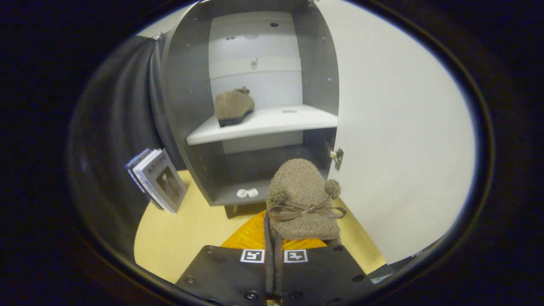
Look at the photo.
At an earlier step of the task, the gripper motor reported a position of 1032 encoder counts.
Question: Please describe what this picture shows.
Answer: The picture shows a fisheye view of a gripper with a brown knitted hat at its fingers, in front of a grey cabinet holding another brown item on its shelf, with some books standing to the left.

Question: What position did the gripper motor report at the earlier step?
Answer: The gripper motor reported a position of 1032 encoder counts.

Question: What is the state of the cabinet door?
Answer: Wide open

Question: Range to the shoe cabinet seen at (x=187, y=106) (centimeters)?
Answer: 23.3

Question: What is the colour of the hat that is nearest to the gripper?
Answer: The hat nearest to the gripper is brown.

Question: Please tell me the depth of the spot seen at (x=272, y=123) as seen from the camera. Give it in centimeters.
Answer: 25.7

